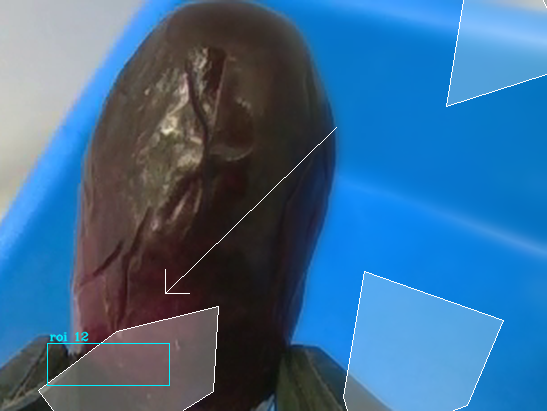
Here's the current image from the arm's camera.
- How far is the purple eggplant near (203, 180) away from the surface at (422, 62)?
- The estimated distance from the surface at (422, 62) to the purple eggplant near (203, 180) is 206mm.
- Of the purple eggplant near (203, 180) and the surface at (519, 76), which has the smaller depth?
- Comparing the purple eggplant near (203, 180) with the surface at (519, 76), the nearer to the camera is the purple eggplant near (203, 180).
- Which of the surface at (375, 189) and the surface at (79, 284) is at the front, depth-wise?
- In the depth comparison of the surface at (375, 189) and the surface at (79, 284), the closer one is the surface at (79, 284).
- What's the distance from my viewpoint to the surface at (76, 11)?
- Along the camera's viewing axis, the surface at (76, 11) is 420mm out.
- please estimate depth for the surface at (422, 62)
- The surface at (422, 62) lies at roughly 301mm from the camera.
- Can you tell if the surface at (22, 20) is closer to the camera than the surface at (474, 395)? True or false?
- False.
